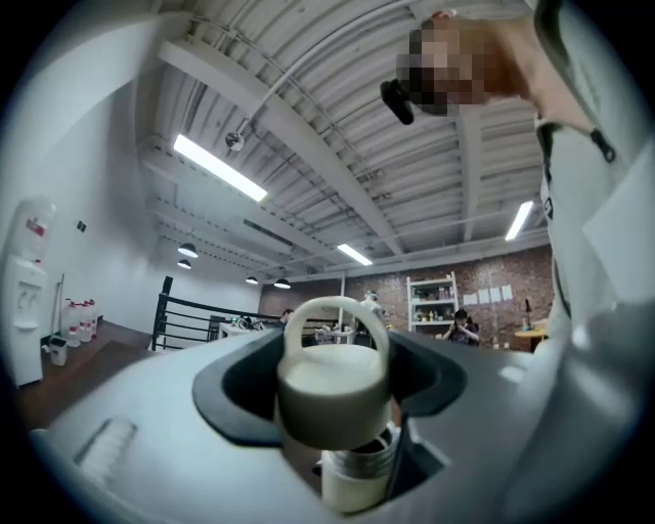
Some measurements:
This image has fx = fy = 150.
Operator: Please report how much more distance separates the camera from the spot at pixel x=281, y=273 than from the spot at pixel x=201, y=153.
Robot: 16.0 ft
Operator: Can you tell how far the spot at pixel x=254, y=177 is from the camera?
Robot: 6.8 ft
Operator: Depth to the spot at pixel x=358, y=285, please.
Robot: 14.6 ft
